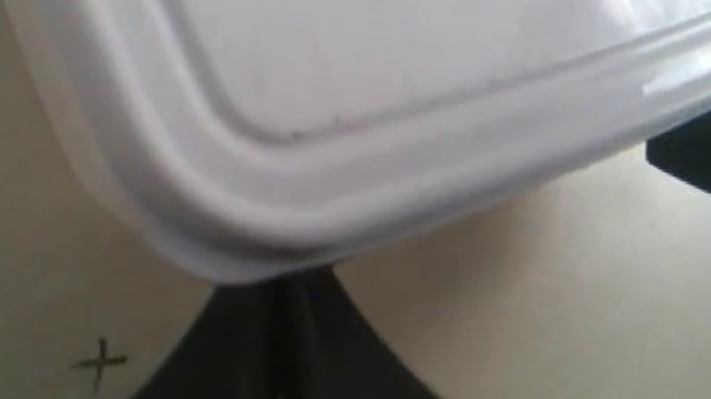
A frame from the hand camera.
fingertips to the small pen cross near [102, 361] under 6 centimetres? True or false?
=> True.
